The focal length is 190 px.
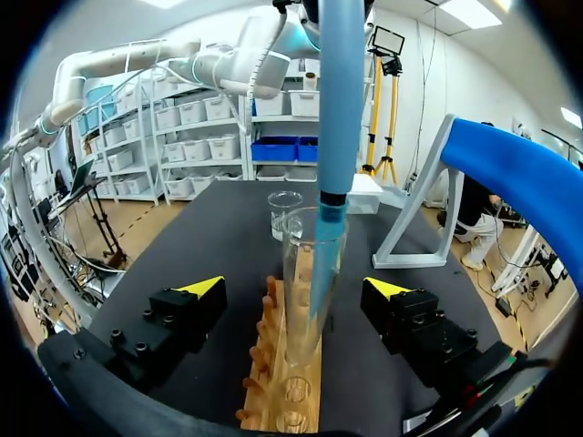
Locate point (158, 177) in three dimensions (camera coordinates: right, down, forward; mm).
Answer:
(-1893, -490, 2130)

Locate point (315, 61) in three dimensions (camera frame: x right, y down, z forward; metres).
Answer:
(0.180, -1.332, 1.303)

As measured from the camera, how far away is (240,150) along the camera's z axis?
191.6cm

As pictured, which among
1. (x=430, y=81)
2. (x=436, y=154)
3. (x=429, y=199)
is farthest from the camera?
(x=429, y=199)

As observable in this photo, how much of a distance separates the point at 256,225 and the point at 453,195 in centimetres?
39.8

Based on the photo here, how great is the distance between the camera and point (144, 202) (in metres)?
2.181

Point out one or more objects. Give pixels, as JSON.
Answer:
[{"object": "test tube", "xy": [294, 320]}]

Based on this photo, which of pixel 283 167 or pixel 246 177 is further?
pixel 283 167

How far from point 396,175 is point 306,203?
2.188 meters

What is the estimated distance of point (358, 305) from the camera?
0.802 feet

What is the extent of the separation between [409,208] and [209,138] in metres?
1.976

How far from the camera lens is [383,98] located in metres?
1.762

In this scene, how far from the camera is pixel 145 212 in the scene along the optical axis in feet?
6.371

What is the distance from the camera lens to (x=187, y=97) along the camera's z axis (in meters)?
1.854

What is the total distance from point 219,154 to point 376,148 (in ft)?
5.753

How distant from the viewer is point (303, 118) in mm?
1531

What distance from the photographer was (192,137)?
7.063 ft

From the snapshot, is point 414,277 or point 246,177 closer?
point 414,277
